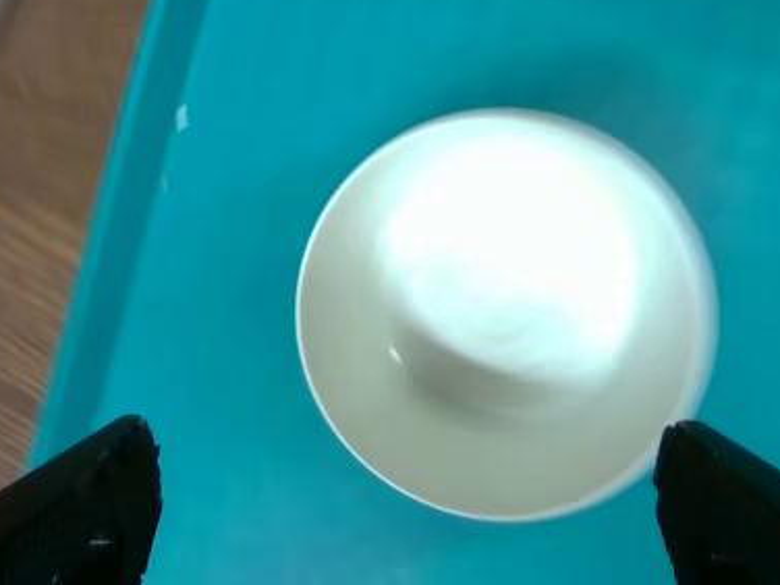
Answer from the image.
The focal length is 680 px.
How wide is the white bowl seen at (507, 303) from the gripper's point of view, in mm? About 123 mm
